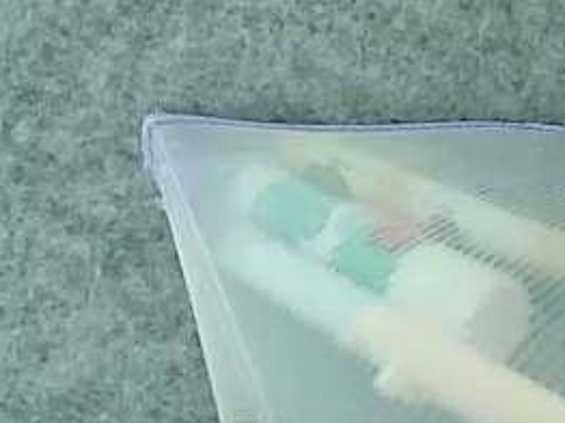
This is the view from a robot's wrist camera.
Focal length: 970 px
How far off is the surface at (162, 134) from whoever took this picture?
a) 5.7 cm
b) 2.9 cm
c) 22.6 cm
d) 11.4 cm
c)
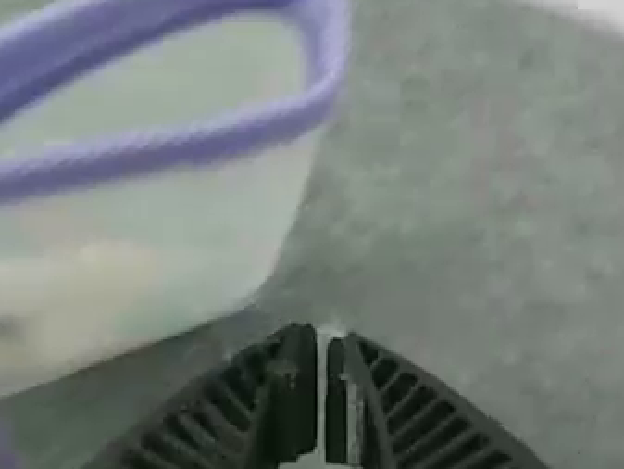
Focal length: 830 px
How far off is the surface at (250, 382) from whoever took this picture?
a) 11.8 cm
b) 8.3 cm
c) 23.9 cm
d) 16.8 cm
a)
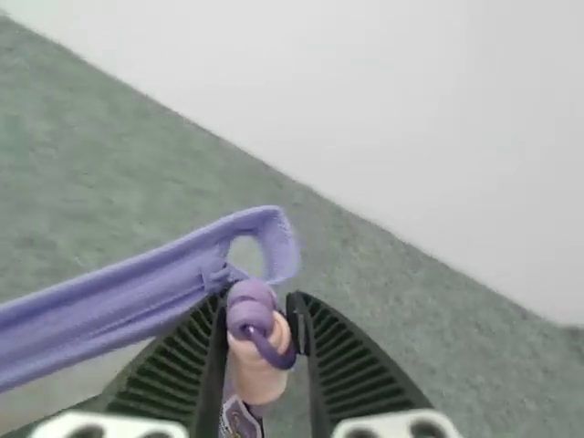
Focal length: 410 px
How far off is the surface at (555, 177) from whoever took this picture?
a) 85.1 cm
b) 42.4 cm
b)
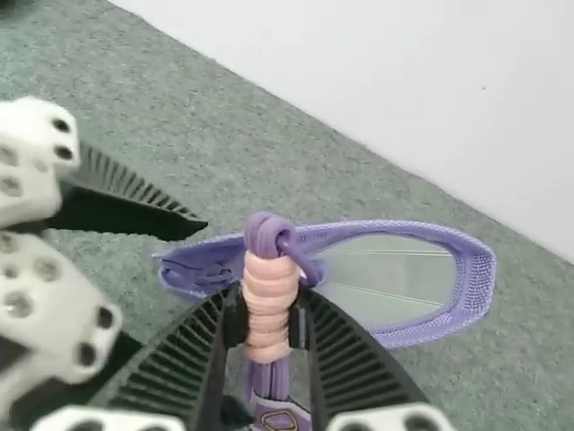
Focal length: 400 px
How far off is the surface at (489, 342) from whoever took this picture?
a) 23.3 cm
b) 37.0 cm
b)
